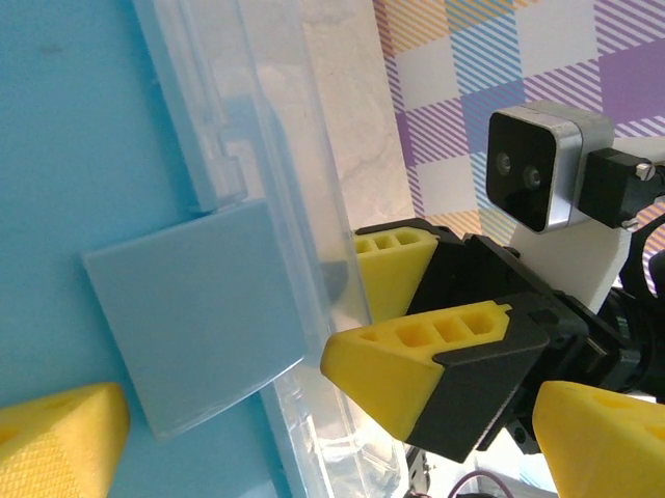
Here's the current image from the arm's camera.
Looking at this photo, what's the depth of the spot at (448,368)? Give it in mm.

Approx. 119 millimeters.

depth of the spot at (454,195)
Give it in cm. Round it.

Approx. 66 centimeters.

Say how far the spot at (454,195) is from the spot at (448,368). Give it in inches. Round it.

Approx. 23 inches.

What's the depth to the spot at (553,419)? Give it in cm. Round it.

Approx. 9 centimeters.

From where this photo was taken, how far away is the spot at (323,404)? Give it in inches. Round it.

Approx. 6 inches.

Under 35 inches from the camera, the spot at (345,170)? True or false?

True.

